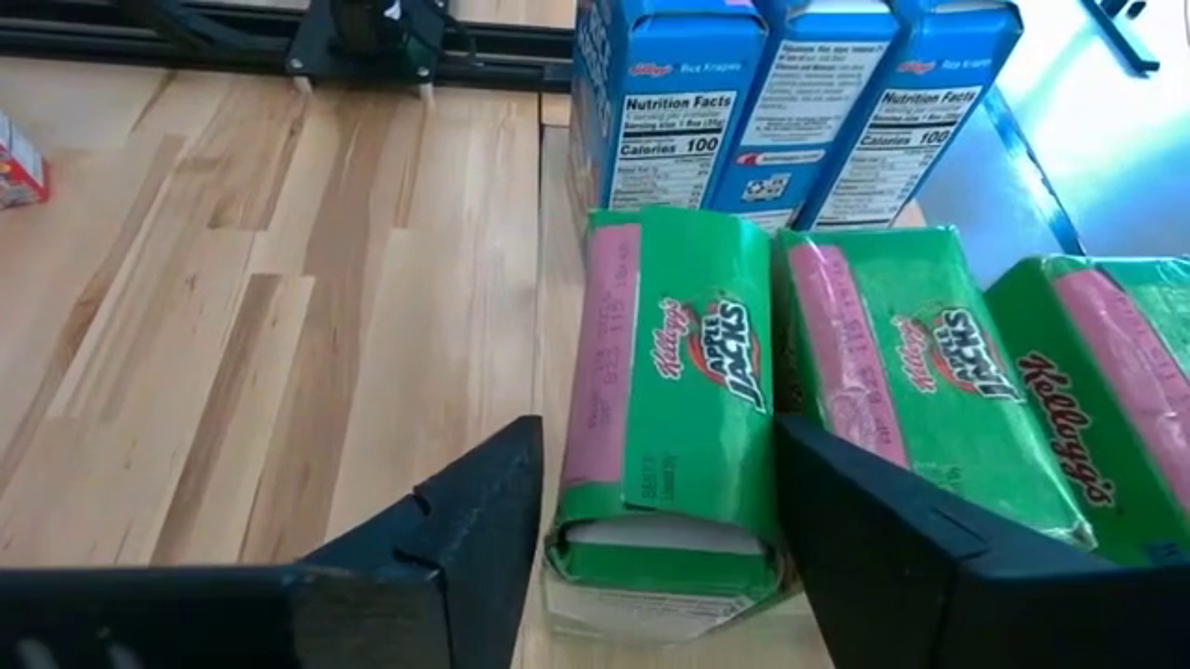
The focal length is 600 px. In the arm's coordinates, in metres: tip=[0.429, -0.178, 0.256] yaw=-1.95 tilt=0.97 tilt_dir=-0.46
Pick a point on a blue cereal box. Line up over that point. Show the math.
Blue cereal box: pixel (666, 52)
Going straight down, the gripper lands at: (664, 436)
Gap right in the image ≈ 0.005 m
Gap up in the image ≈ 0.116 m
Image right, in the arm's axes = (cos(yaw), sin(yaw)) = (cos(-1.95), sin(-1.95)) = (-0.370, -0.929)
Image up, in the arm's axes = (-sin(yaw), cos(yaw)) = (0.929, -0.370)
Move = gap right * image right + gap up * image up = 0.005 * (-0.370, -0.929) + 0.116 * (0.929, -0.370) = (0.106, -0.048) m
Goal = tip + move = (0.429, -0.178) + (0.106, -0.048) = (0.535, -0.226) m
Length of the move = sqrt(0.106^2 + (-0.048)^2) = 0.116 m
Lined up to begin with (within 0.02 m)? 0.116 >= 0.02, so no
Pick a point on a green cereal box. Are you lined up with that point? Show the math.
Green cereal box: pixel (895, 368)
Going straight down, the gripper lands at: (664, 436)
Gap right in the image ≈ 0.041 m
Gap up in the image ≈ 0.010 m
Image right, in the arm's axes = (cos(yaw), sin(yaw)) = (cos(-1.95), sin(-1.95)) = (-0.370, -0.929)
Image up, in the arm's axes = (-sin(yaw), cos(yaw)) = (0.929, -0.370)
Move = gap right * image right + gap up * image up = 0.041 * (-0.370, -0.929) + 0.010 * (0.929, -0.370) = (-0.006, -0.042) m
Goal = tip + move = (0.429, -0.178) + (-0.006, -0.042) = (0.423, -0.220) m
Length of the move = sqrt((-0.006)^2 + (-0.042)^2) = 0.042 m
Lined up (within 0.02 m)? 0.042 >= 0.02, so no
